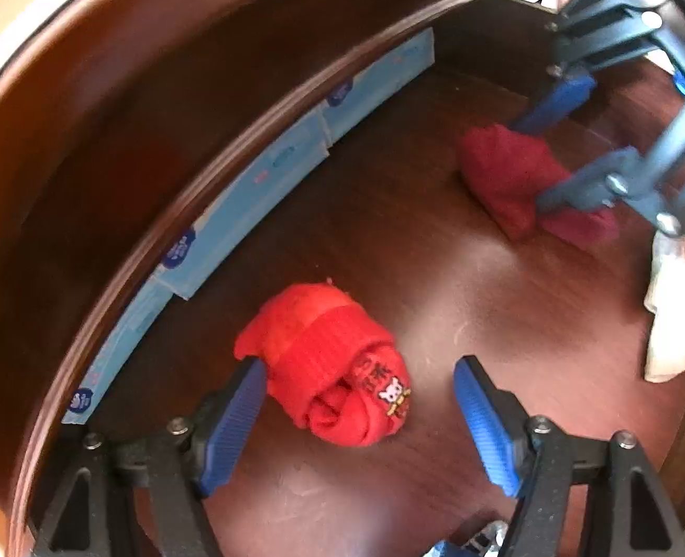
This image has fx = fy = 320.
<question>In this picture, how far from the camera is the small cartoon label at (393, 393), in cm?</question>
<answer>9 centimetres</answer>
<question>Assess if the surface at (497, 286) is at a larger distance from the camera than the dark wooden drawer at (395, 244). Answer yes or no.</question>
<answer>No</answer>
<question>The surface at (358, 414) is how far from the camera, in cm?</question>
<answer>9 centimetres</answer>
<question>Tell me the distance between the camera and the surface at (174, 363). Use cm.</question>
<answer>16 centimetres</answer>
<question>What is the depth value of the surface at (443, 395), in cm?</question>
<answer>12 centimetres</answer>
